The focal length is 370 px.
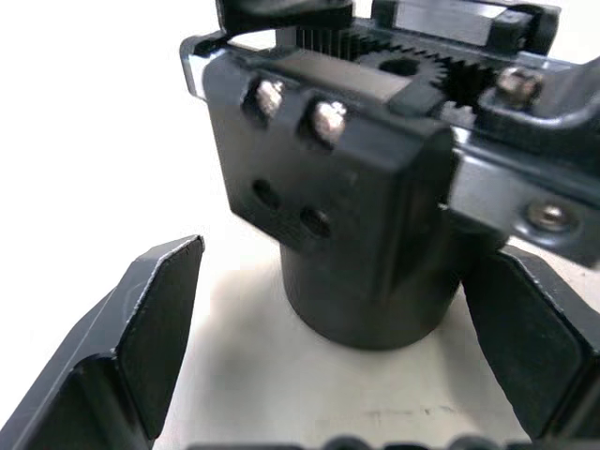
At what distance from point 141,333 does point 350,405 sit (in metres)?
0.053

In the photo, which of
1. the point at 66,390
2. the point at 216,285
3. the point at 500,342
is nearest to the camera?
the point at 66,390

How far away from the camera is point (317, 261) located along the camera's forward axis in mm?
65

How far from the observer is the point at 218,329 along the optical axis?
4.05 inches

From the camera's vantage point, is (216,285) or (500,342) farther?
(216,285)

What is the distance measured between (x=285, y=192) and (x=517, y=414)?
0.215ft

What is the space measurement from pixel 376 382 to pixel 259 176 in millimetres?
62

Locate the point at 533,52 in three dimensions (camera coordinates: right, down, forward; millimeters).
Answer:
(46, -33, 70)

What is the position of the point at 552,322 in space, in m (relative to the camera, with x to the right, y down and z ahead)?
(0.044, 0.017, 0.063)

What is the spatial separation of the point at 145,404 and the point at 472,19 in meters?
0.092

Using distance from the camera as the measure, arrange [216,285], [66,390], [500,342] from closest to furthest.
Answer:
[66,390]
[500,342]
[216,285]

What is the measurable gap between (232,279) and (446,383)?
6.6 cm

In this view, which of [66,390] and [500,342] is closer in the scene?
[66,390]

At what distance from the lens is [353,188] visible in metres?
0.055

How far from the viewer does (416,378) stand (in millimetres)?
93

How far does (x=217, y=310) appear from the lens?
0.107m

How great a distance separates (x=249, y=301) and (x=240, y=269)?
1.2 cm

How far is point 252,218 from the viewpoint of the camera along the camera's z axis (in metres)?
0.071

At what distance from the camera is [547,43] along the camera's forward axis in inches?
2.75

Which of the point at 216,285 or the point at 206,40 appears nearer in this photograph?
the point at 206,40

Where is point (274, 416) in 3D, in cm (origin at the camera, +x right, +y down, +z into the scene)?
(-0.6, 4.6, 8.8)

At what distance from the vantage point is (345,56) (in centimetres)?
7.2

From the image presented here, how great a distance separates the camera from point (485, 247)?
7.8 cm
